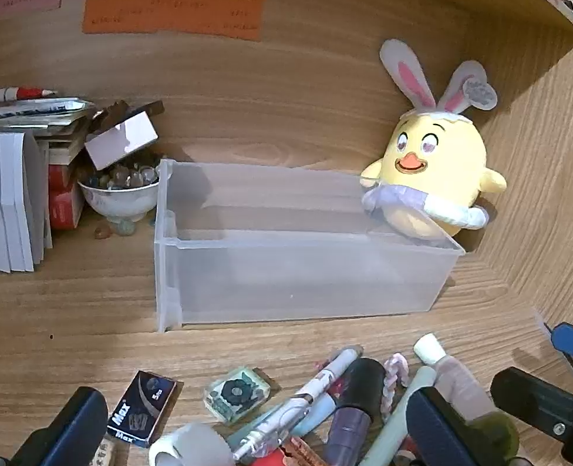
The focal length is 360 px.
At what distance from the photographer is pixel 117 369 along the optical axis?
208mm

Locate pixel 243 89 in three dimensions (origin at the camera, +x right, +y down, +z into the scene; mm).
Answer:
(-50, -182, 428)

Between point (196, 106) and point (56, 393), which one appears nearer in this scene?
point (56, 393)

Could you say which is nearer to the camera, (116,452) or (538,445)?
(116,452)

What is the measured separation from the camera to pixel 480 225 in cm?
39.9

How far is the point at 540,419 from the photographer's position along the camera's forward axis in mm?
101

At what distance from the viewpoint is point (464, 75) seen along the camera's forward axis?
447 mm

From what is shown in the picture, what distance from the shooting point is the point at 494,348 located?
30.0 centimetres

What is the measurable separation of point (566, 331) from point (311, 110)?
39.7 centimetres

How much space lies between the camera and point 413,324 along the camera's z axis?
312 millimetres

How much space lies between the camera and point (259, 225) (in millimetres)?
407

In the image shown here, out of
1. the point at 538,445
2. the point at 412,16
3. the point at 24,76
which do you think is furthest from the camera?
the point at 412,16

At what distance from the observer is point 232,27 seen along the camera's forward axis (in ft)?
1.261

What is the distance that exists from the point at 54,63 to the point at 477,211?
0.530 m

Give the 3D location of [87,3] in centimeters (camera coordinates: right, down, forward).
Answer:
(-21.5, -27.6, 30.7)

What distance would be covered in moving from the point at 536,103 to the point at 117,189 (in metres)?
0.515

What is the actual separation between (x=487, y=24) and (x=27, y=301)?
0.671 meters

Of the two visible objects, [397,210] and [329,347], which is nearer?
[329,347]

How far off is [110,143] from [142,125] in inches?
1.48

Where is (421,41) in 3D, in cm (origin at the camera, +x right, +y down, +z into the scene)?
(20.4, -29.2, 46.0)

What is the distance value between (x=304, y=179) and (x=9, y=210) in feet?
0.975

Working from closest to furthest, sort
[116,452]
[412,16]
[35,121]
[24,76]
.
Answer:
[116,452] < [35,121] < [24,76] < [412,16]

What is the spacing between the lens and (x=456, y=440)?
71mm
